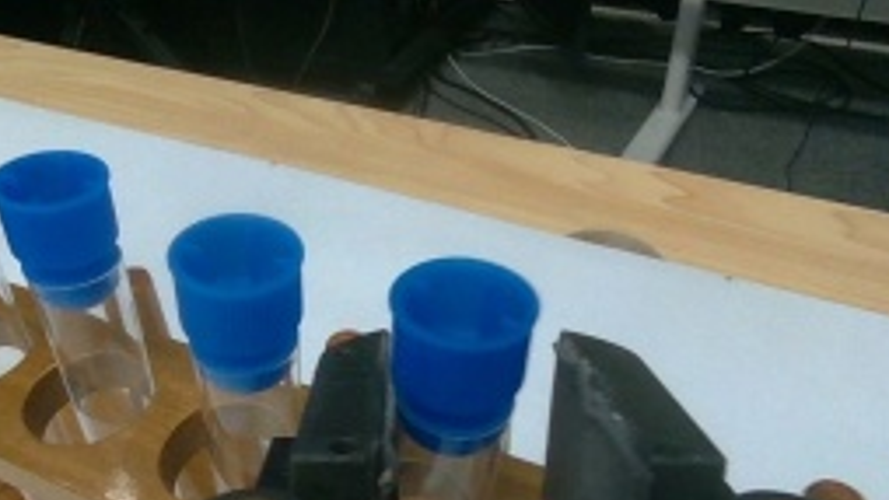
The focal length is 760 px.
> Estimate the physical length of the blue cap at pixel (236, 253) from the picture. Roughly is fine.
0.02 m
